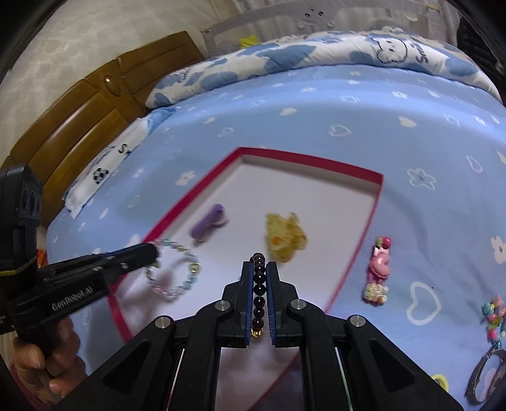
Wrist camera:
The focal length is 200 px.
From this photo, how wide is the yellow hair clip at 286,236?
[A] 1.1 in
[B] 3.0 in
[C] 1.5 in
[D] 2.2 in
[C]
Which of these two is further from the camera: the pink flamingo clip at 379,269, the yellow hair clip at 286,236?
[A] the pink flamingo clip
[B] the yellow hair clip
[B]
Where along the depth axis is the purple hair clip at 207,223, counting from the camera?
[A] 8.7 in
[B] 18.1 in
[C] 78.3 in
[D] 37.6 in
[A]
What's the depth of the folded blue-and-white quilt at 316,54 in this frame?
[A] 6.7 in
[B] 21.8 in
[C] 9.9 in
[D] 14.7 in
[B]
